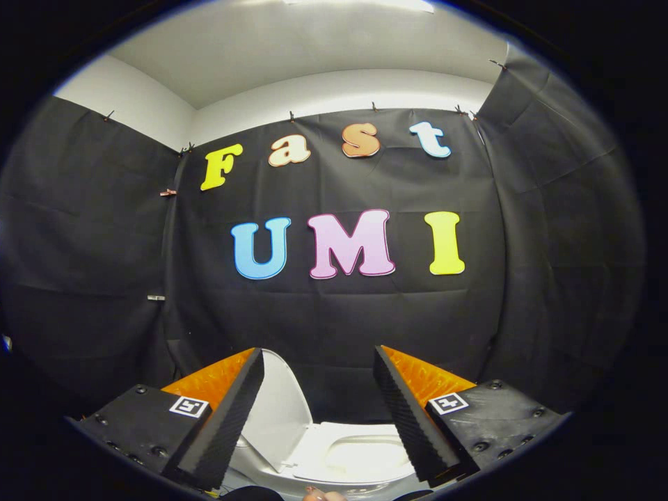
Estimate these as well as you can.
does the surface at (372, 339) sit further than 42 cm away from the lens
Yes
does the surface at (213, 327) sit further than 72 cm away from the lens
Yes
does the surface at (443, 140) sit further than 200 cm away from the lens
No
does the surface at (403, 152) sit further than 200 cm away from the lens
No
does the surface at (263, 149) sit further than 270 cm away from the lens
No
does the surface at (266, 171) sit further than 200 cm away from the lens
No
